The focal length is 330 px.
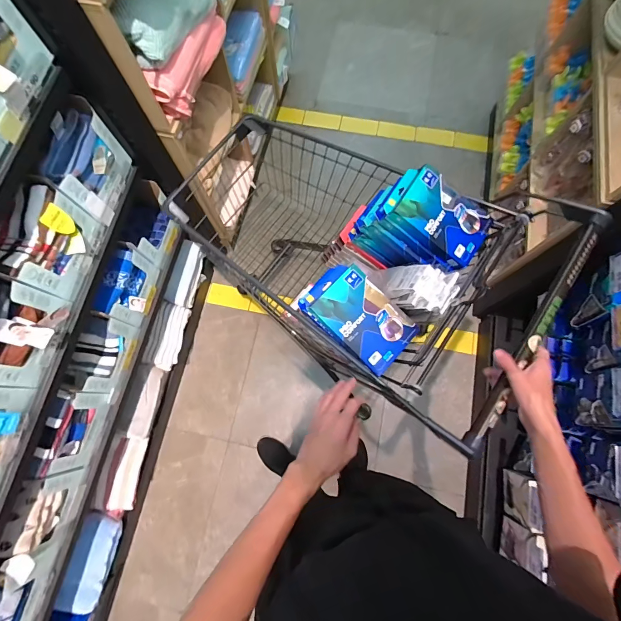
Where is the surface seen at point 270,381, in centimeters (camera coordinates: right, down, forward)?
(-16.6, 29.9, 139.2)

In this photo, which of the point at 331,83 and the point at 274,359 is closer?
the point at 274,359

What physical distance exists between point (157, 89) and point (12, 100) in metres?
0.321

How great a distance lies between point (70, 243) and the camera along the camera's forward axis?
2.438 ft

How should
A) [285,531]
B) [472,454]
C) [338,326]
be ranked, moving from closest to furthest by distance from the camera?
[285,531]
[472,454]
[338,326]

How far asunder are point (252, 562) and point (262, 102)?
1.672 m

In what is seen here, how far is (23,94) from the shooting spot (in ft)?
1.908

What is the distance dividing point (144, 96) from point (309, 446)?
884mm

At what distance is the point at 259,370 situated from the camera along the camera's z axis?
4.632 feet

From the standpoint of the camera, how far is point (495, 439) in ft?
4.008

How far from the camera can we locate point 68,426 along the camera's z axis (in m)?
0.831

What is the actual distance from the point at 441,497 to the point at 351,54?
234.9cm

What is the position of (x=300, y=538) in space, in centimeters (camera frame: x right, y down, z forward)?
(-1.5, 34.7, 50.9)

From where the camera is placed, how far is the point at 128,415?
3.810ft

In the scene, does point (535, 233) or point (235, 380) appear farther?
point (235, 380)

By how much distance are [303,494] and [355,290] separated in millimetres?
367

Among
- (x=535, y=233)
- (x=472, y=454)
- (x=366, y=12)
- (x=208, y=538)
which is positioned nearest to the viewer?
(x=472, y=454)

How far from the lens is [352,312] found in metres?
0.647

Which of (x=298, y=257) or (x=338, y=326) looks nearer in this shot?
(x=338, y=326)

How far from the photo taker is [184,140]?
1.147 meters

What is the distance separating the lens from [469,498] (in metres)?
1.212

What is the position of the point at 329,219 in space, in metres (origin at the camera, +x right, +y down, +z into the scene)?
(0.060, -0.290, 1.061)

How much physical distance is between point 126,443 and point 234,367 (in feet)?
1.532
